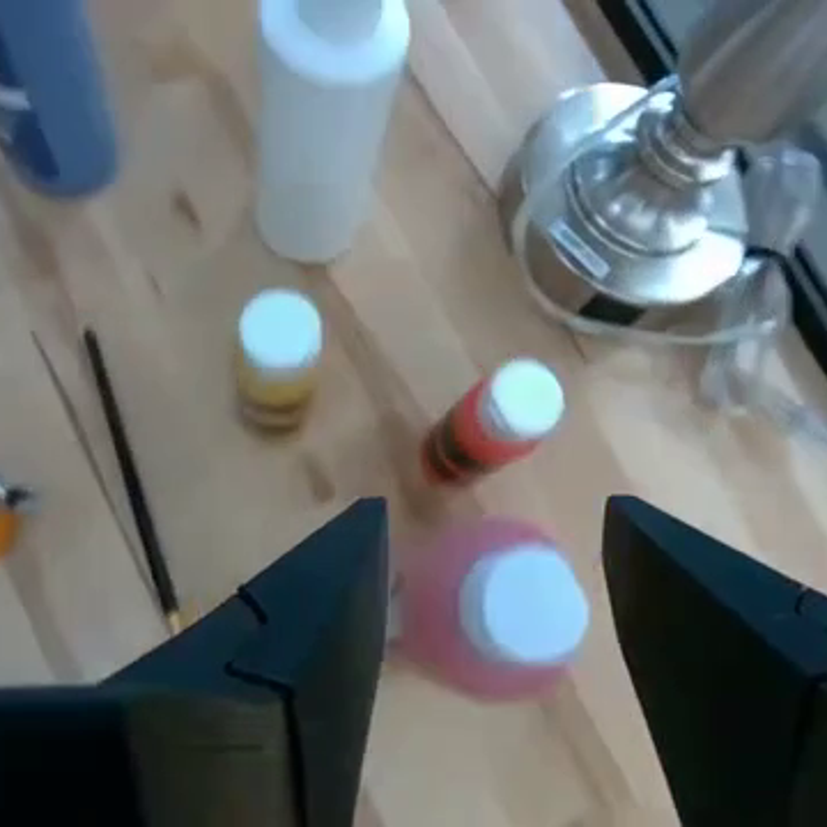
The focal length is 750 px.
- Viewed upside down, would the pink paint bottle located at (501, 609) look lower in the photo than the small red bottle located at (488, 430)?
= no
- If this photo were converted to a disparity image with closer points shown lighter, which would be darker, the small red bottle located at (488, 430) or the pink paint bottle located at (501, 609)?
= the small red bottle
